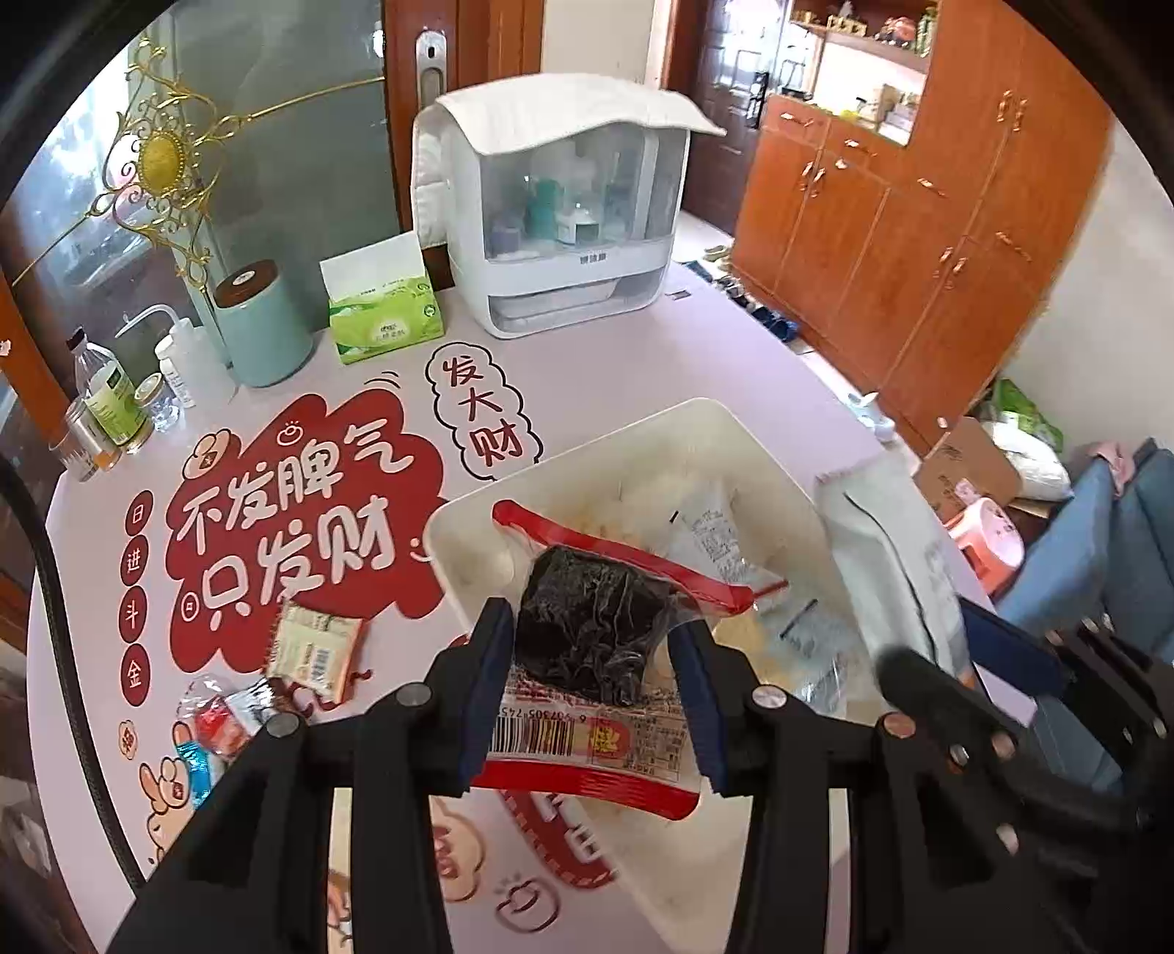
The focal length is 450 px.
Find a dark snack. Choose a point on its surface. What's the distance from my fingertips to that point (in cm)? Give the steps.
Where the fingertips would meet: pixel (583, 614), depth ≈ 13.1 cm
Dark snack: pixel (593, 621), depth ≈ 11.0 cm
Forward = object depth − fingertip depth = 11.0 − 13.1 = -2.1 cm
Right of the fingertips ≈ 0.3 cm
Down from the fingertips ≈ -0.4 cm
Distance = √(forward² + right² + down²) = √((-2.1)² + 0.3² + (-0.4)²) = 2.2 cm
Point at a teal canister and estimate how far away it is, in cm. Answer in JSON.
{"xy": [266, 336], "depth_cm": 40.0}
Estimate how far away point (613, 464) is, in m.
0.337
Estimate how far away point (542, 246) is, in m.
0.415
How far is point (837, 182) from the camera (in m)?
1.250
